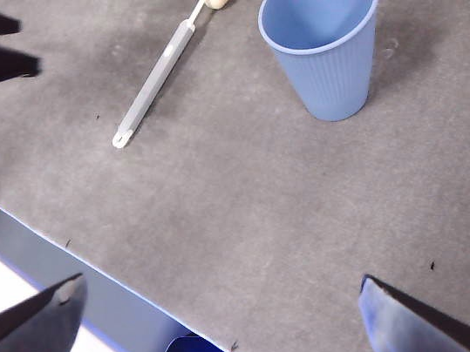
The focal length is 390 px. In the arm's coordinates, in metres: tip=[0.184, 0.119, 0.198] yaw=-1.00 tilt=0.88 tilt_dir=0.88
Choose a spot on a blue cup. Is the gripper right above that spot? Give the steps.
Blue cup: at (326, 70)
Going straight down, the gripper lands at: (310, 348)
Gap right in the image ≈ 0.040 m
Gap up in the image ≈ 0.177 m
Image right, in the arm's axes = (cos(yaw), sin(yaw)) = (cos(-1.00), sin(-1.00)) = (0.540, -0.841)
Image up, in the arm's axes = (-sin(yaw), cos(yaw)) = (0.841, 0.540)
Move = gap right × image right + gap up × image up = 0.040 × (0.540, -0.841) + 0.177 × (0.841, 0.540) = (0.170, 0.062) m
New position = tip + move = (0.184, 0.119) + (0.170, 0.062) = (0.354, 0.181) m
Distance to move = √(0.170² + 0.062²) = 0.181 m
Lined up (within 0.02 m)? 0.181 ≥ 0.02, so no
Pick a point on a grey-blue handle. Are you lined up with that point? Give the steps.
Grey-blue handle: at (180, 38)
Going straight down, the gripper lands at: (310, 348)
Gap right in the image ≈ -0.117 m
Gap up in the image ≈ 0.341 m
Image right, in the arm's axes = (cos(yaw), sin(yaw)) = (cos(-1.00), sin(-1.00)) = (0.540, -0.841)
Image up, in the arm's axes = (-sin(yaw), cos(yaw)) = (0.841, 0.540)
Move = gap right × image right + gap up × image up = -0.117 × (0.540, -0.841) + 0.341 × (0.841, 0.540) = (0.224, 0.283) m
New position = tip + move = (0.184, 0.119) + (0.224, 0.283) = (0.408, 0.402) m
Distance to move = √(0.224² + 0.283²) = 0.361 m
Lined up (within 0.02 m)? 0.361 ≥ 0.02, so no
